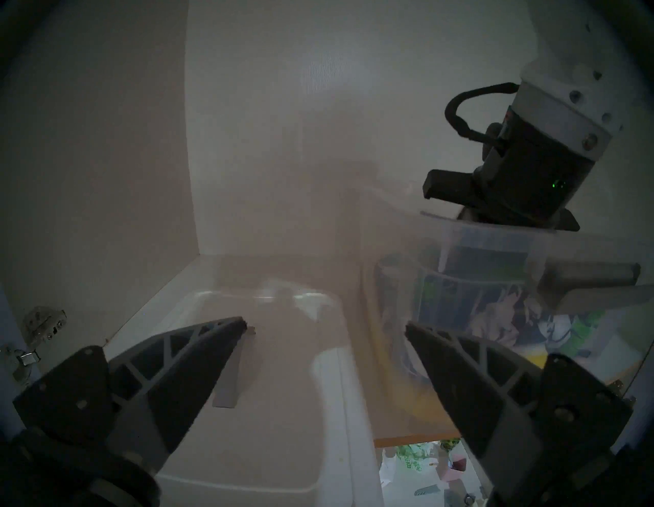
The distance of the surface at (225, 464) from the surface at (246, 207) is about 55.8 centimeters.
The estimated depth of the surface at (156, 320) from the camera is 39.5 centimeters.
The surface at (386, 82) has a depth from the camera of 55.6 centimeters.
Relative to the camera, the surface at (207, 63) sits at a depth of 51.1 centimeters.
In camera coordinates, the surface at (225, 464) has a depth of 18.9 centimeters.
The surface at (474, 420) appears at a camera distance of 6.3 centimeters.
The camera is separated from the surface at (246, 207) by 64.1 centimeters.
